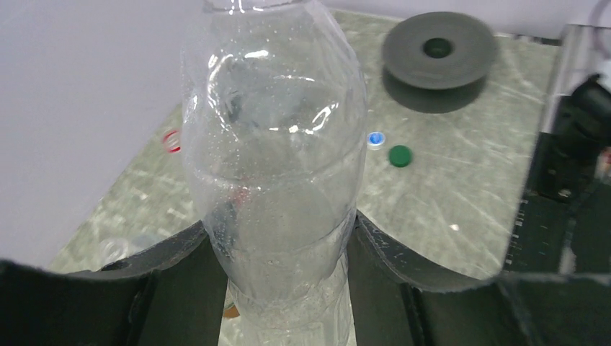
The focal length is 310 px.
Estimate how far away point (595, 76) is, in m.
0.375
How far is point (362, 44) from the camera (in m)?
0.694
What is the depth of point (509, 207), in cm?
46.8
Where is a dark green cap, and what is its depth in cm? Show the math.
Position in the image: (400, 154)
Endpoints: (388, 156), (411, 156)
Span in the image = 411 - 388 = 23 px
True span ≈ 3.9 cm
Distance from the camera = focal length × true span / span in the image = 310 × 3.9 / 23 = 52.6 cm
